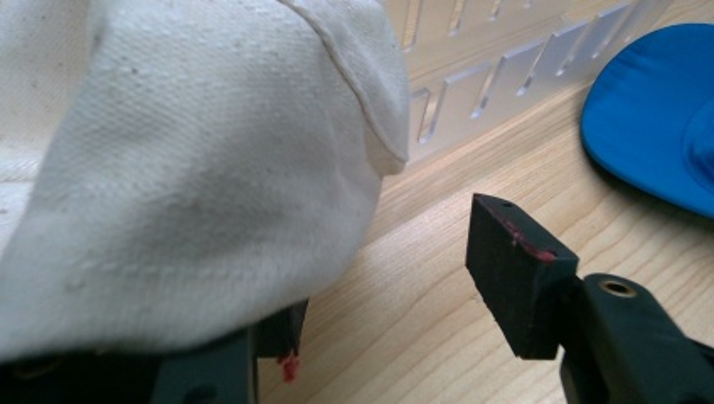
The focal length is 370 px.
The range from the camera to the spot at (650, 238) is 21.0 centimeters.
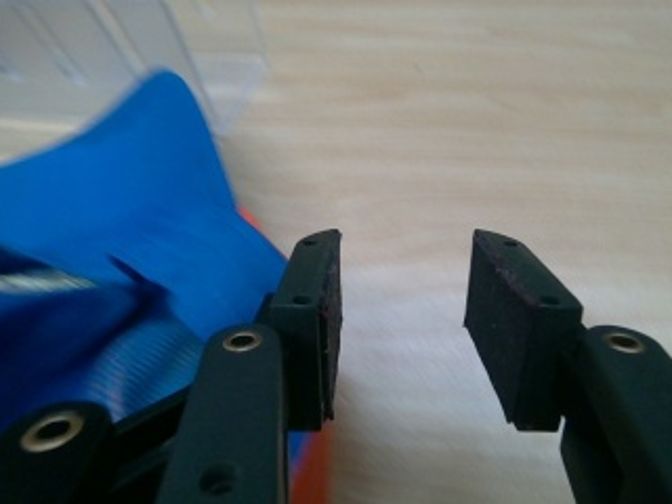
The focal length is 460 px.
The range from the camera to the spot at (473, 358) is 14.9 centimeters.
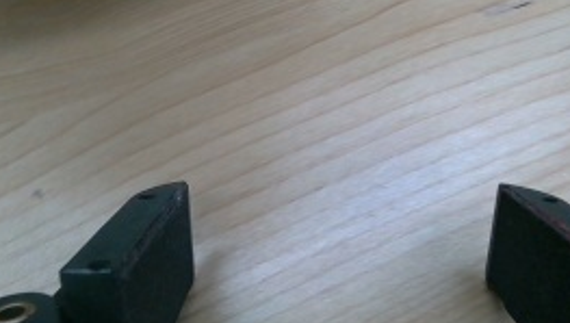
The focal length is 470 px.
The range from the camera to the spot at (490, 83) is 13.8 centimeters.
